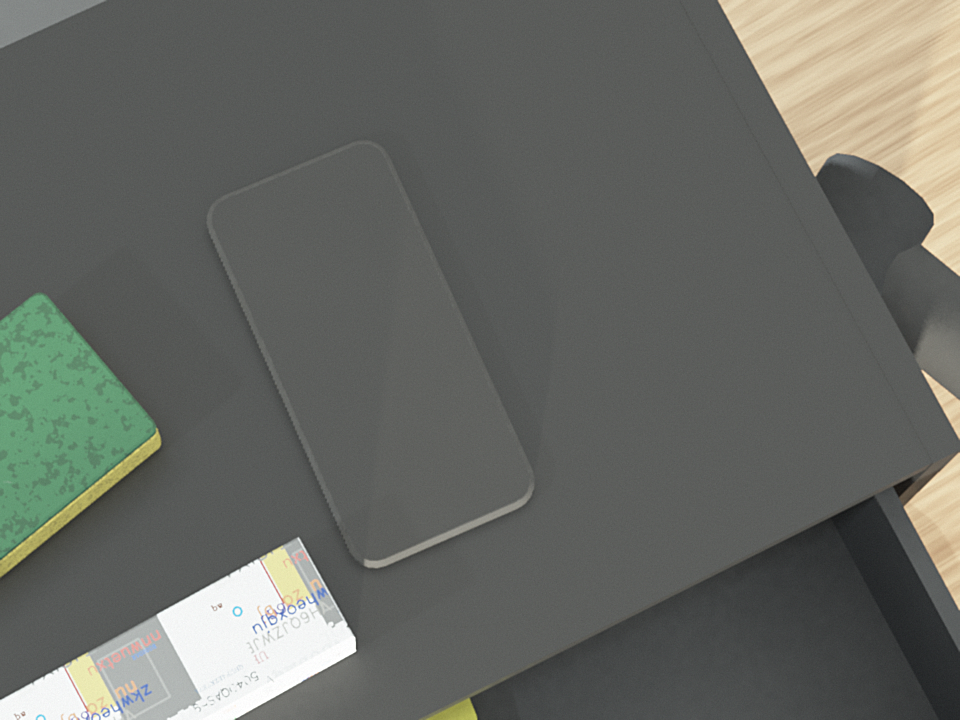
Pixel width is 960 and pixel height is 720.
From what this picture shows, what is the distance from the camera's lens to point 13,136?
108.7 centimetres

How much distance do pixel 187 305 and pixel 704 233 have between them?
0.204 metres

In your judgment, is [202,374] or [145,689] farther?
[202,374]

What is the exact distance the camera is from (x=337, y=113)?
1.094 metres

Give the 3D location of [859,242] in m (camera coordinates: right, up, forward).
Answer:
(0.174, 0.054, 1.268)

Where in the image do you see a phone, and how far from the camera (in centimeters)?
(370, 353), 106.3 centimeters

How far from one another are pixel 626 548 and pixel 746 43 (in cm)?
80.7

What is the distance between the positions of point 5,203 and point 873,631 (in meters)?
0.407

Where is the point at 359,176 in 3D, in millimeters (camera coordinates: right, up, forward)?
(-47, 71, 1080)

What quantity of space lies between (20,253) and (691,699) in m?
0.339

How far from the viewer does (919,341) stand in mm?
1286

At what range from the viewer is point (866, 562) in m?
1.167

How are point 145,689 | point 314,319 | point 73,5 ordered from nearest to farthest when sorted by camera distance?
point 145,689 < point 314,319 < point 73,5

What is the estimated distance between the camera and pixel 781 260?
108.6 cm

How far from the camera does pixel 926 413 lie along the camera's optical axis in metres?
1.074

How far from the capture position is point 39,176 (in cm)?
108.3

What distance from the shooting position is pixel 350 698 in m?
1.041

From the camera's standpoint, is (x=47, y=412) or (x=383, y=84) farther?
(x=383, y=84)
